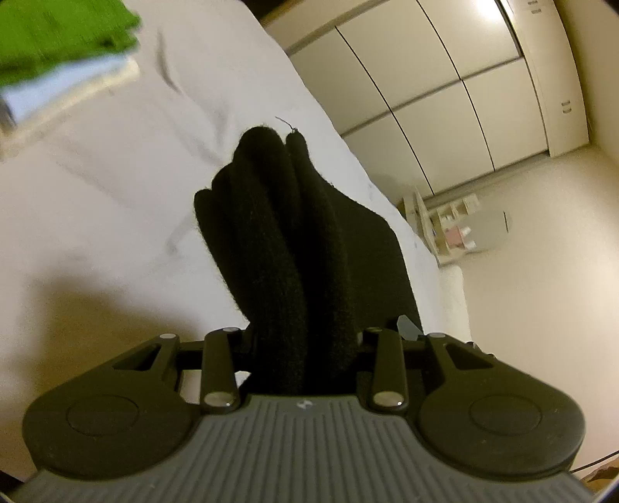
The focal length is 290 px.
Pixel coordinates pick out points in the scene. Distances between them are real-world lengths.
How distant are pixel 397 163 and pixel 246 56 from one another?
1.781 m

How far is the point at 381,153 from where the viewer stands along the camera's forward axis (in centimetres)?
222.2

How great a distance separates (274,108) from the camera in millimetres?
807

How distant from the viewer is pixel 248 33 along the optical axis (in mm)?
834

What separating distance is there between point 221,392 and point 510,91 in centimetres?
253.5

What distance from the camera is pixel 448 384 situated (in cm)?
6.3

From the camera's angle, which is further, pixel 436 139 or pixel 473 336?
pixel 436 139

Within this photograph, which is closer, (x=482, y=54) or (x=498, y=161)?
(x=482, y=54)

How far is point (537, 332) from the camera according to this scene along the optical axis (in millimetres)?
1230

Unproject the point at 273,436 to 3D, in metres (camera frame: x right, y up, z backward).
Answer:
(-0.007, -0.040, -0.051)

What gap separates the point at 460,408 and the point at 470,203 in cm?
253.4

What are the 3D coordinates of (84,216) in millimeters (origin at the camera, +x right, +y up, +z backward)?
(-294, 40, -296)

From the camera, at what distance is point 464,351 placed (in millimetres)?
81

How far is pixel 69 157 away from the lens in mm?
290

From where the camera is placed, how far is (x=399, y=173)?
2.311 metres

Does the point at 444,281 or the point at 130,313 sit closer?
the point at 130,313

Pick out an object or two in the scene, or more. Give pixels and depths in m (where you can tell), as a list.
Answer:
- green garment [58,35]
- white bed [115,216]: 0.340 m

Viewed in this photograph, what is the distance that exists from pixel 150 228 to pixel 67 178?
153 mm
